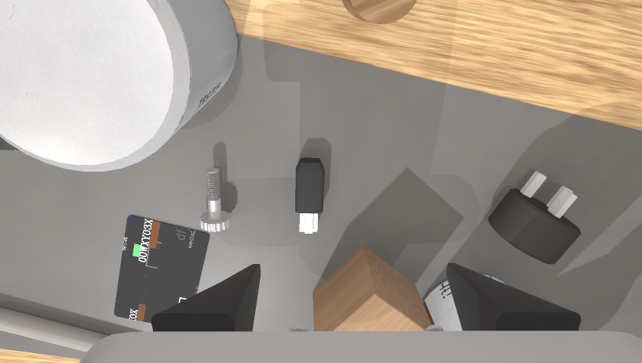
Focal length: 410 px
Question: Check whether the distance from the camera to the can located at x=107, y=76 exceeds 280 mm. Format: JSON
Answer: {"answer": false}

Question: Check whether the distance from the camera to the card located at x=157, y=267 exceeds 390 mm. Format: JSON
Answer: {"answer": false}

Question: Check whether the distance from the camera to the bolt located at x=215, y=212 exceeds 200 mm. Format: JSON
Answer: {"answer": true}

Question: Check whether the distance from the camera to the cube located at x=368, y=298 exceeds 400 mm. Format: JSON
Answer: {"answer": false}

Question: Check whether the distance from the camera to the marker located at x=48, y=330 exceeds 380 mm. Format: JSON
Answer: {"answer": false}

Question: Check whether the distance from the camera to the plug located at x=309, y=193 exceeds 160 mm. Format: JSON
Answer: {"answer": true}

